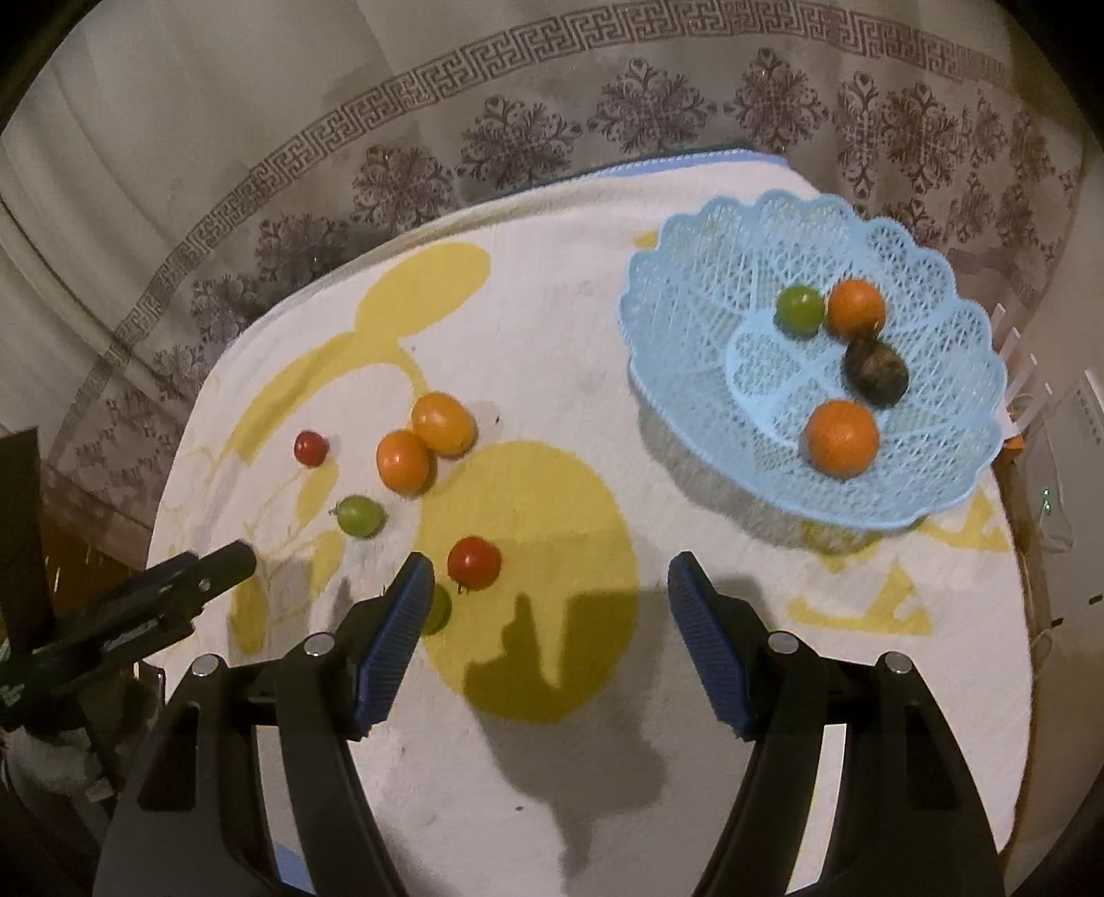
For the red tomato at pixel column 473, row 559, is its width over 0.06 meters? no
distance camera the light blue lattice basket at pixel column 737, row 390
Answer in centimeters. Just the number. 21.5
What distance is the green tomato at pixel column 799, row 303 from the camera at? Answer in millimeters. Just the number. 199
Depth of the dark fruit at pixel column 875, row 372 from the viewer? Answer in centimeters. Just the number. 17.0
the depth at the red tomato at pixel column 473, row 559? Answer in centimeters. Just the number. 21.0
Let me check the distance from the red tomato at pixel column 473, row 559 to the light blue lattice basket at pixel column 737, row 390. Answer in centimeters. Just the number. 16.7
